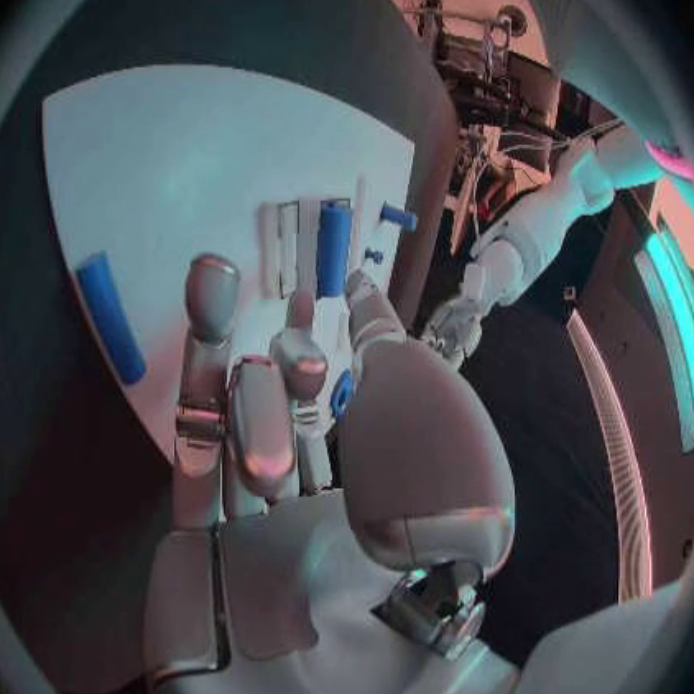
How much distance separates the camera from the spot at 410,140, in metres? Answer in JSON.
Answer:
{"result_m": 0.268}
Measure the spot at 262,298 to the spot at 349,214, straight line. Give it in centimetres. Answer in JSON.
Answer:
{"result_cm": 8.1}
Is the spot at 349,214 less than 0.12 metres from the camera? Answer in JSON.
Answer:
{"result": false}
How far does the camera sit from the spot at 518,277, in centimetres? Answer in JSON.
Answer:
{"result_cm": 32.0}
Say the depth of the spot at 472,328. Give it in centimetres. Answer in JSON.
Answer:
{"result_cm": 34.9}
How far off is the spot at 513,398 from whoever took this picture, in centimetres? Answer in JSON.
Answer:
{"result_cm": 114.9}
